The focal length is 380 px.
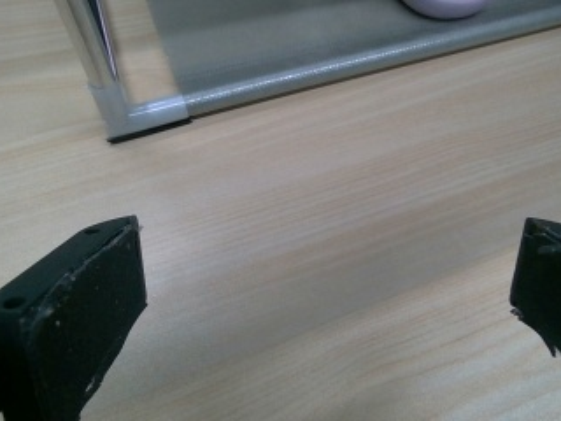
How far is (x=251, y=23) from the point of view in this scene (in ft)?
0.719

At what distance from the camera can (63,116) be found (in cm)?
18.3

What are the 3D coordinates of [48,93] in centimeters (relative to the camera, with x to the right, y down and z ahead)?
(-11.5, -5.8, 19.1)

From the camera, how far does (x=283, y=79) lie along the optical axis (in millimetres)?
185

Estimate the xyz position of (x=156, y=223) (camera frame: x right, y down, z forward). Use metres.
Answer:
(-0.049, 0.005, 0.152)

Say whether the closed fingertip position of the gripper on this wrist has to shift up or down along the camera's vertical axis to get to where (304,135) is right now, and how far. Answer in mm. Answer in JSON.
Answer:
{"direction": "up", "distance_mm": 42}

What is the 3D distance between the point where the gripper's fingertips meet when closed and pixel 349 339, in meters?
0.041

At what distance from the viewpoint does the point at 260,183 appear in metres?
0.163

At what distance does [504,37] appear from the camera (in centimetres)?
21.5

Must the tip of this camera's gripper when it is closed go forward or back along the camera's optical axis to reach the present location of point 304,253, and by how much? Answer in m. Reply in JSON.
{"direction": "forward", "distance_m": 0.033}

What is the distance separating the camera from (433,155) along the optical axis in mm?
172

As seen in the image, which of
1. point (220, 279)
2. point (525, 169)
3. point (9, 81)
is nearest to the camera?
point (220, 279)

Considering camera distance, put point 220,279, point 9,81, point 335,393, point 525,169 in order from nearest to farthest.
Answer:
point 335,393 < point 220,279 < point 525,169 < point 9,81

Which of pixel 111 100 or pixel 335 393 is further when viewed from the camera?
pixel 111 100

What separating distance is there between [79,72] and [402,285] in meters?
0.189

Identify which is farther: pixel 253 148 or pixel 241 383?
pixel 253 148

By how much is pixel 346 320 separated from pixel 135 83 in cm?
15.4

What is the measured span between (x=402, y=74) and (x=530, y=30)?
90 mm

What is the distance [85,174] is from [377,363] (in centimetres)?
13.9

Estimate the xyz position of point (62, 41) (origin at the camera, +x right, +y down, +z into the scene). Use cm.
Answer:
(-12.1, -9.4, 21.3)

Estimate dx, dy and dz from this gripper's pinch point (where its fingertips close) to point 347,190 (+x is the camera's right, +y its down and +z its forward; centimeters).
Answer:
(1.5, -1.6, 4.9)

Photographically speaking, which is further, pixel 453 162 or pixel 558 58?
pixel 558 58

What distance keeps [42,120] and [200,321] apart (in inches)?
4.99

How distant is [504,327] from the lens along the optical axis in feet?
0.430

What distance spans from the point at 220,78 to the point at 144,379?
0.142 metres

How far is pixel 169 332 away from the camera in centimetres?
13.0

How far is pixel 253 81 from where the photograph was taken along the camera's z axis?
18.4 cm
